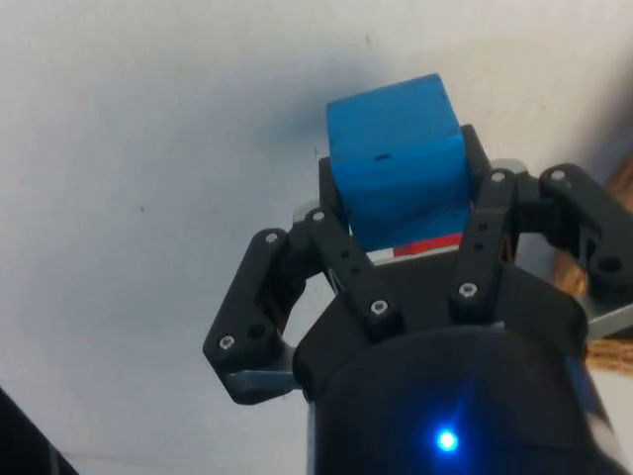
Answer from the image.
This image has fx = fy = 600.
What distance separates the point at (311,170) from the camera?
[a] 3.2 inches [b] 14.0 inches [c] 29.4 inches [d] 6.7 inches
[b] 14.0 inches
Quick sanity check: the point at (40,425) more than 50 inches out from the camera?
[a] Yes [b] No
[b] No
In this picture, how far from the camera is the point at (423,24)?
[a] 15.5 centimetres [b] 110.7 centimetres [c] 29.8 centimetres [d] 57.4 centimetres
[c] 29.8 centimetres
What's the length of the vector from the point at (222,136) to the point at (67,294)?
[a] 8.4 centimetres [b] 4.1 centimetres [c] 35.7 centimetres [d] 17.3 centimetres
[d] 17.3 centimetres
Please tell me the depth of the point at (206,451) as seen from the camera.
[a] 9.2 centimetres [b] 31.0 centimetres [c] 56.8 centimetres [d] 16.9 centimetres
[c] 56.8 centimetres
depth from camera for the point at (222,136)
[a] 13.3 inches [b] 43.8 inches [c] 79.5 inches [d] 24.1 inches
[a] 13.3 inches
